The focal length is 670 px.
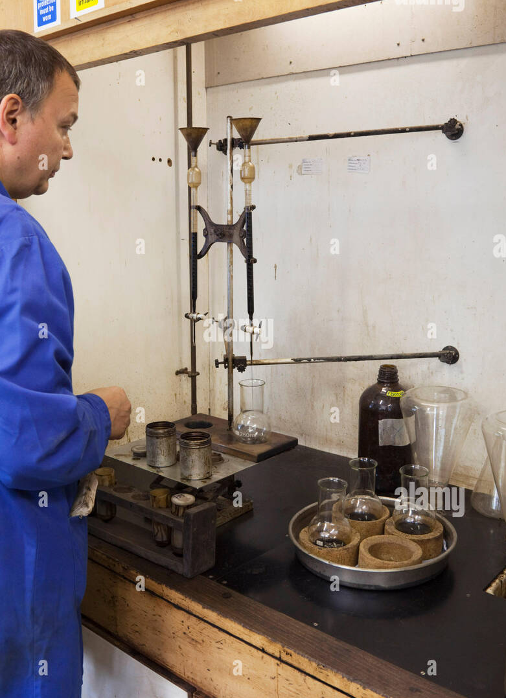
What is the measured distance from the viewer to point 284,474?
5.80 feet

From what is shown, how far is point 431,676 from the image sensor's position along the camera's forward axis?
37.7 inches

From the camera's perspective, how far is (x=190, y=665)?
3.87 ft

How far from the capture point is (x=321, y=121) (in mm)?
1856

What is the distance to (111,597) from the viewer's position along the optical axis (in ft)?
4.35

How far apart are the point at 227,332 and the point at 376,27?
0.86 m

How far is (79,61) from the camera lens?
1.28 meters

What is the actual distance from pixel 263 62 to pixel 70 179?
66 cm

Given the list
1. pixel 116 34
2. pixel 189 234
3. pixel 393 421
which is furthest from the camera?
pixel 189 234

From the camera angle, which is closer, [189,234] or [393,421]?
[393,421]

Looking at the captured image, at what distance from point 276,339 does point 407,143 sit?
2.23 ft

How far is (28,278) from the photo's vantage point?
87 centimetres

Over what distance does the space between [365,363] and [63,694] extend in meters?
1.12

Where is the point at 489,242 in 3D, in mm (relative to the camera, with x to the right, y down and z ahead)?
(552, -249, 1586)

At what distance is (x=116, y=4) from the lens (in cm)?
116

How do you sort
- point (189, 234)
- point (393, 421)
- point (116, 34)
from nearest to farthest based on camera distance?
point (116, 34)
point (393, 421)
point (189, 234)

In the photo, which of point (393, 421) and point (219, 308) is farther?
point (219, 308)

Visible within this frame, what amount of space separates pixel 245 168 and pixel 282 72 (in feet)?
1.78

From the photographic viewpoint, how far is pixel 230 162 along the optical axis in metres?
1.54

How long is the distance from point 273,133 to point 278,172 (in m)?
0.11

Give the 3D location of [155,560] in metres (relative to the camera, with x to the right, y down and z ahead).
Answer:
(-0.19, 0.40, 1.27)

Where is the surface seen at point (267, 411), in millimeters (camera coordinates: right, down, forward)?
(46, 197, 2104)
